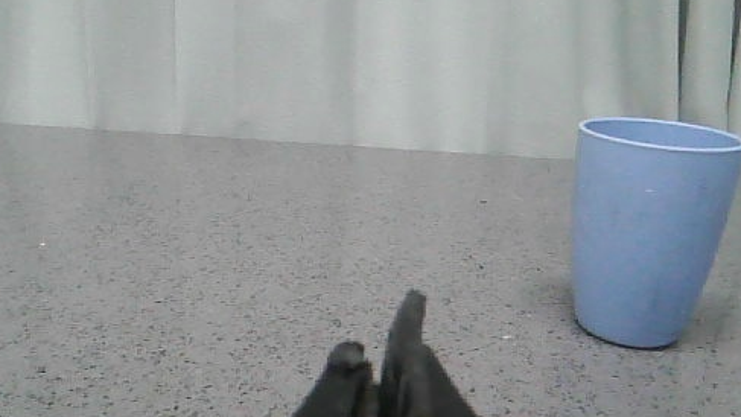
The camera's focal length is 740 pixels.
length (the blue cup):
12.2 centimetres
